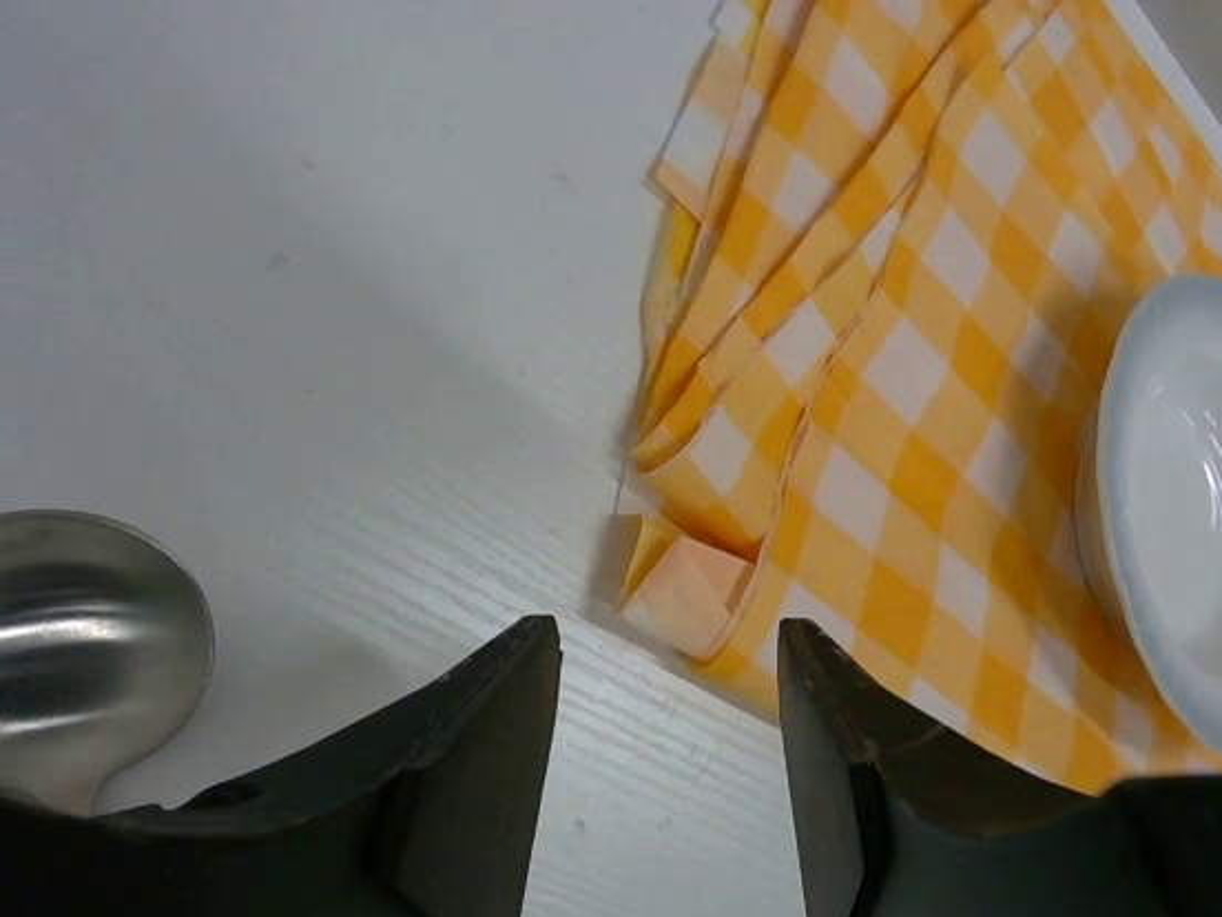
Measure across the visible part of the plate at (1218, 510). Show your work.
Actual size: about 17.7 cm
Edge pixels: (1212, 277), (1212, 749)
Apparent size = 749 - 277 = 472 px
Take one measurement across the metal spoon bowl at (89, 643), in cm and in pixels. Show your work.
Actual size: about 4.6 cm
Edge pixels: (107, 519), (107, 778)
Apparent size = 778 - 519 = 259 px
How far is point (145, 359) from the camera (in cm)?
16.9
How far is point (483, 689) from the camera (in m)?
0.107
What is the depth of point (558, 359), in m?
0.218
